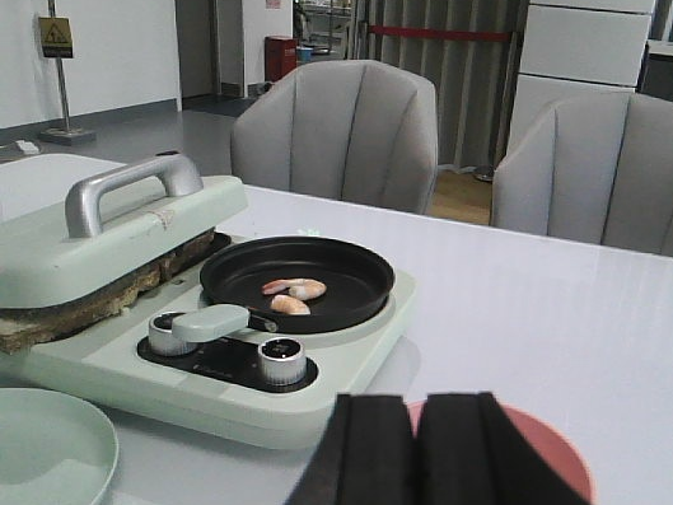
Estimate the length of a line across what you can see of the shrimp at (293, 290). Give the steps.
True size: about 5.5 cm
Edges: (262, 290), (326, 290)
Size in the image = 326 - 262 = 64 px
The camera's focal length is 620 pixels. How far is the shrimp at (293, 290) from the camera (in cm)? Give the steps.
Distance = focal length * true size / size in the image = 620 * 5.5 / 64 = 53.3 cm
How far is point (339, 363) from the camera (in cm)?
44.8
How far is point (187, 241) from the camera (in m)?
0.581
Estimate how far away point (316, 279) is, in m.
0.584
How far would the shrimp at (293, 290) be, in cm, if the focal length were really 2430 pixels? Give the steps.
Distance = focal length * true size / size in the image = 2430 * 5.5 / 64 = 208.8 cm
